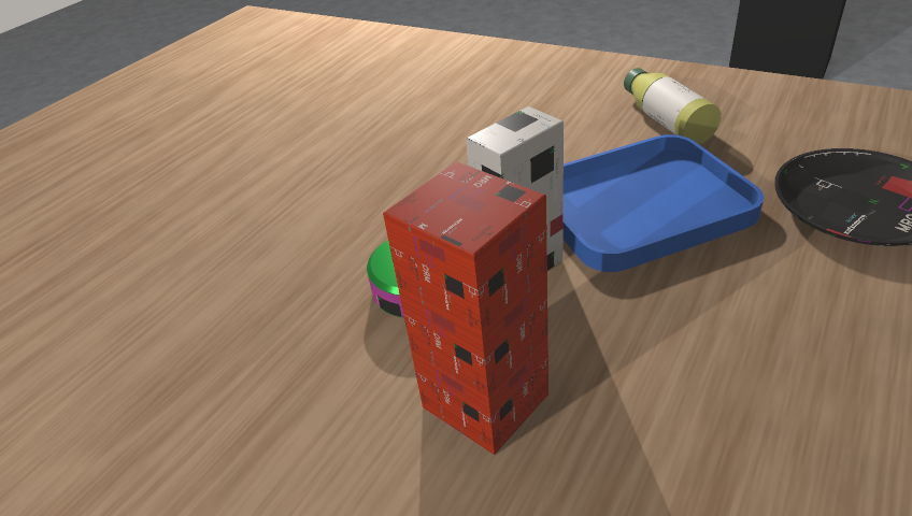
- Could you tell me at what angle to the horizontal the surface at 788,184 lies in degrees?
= 30
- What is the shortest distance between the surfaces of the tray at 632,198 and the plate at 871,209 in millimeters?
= 14
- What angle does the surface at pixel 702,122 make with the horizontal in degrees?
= 90
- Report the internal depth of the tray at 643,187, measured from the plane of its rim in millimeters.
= 16
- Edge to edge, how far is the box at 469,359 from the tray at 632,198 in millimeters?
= 138
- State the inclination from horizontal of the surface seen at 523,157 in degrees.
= 90
